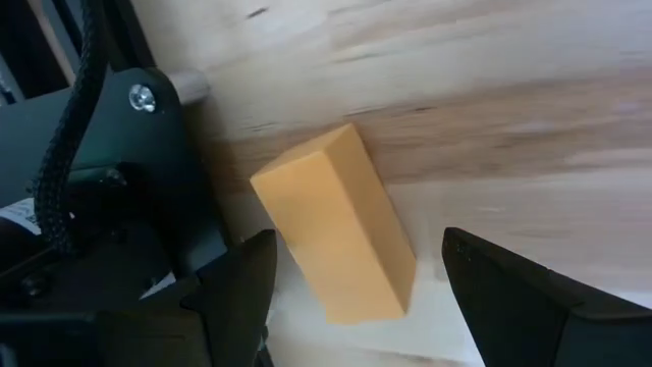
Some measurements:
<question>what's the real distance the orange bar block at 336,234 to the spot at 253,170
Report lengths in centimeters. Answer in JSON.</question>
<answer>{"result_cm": 5}</answer>
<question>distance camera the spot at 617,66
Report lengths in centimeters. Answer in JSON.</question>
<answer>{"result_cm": 9}</answer>
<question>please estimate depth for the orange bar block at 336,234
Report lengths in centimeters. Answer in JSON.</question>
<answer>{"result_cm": 10}</answer>
